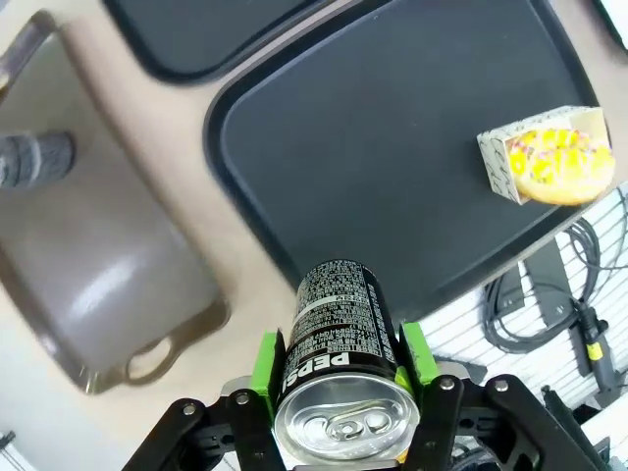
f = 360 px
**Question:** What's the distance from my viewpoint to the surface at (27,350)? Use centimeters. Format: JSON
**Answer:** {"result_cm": 39.8}

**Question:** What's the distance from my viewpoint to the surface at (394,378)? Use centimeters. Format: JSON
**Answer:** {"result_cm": 10.1}

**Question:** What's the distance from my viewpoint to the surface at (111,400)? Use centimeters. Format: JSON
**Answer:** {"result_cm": 40.4}

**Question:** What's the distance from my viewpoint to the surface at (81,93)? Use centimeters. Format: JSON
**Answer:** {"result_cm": 27.8}

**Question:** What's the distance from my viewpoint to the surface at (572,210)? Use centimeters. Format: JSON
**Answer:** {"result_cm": 27.9}

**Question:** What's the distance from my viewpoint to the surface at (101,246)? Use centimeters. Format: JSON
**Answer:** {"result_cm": 32.8}

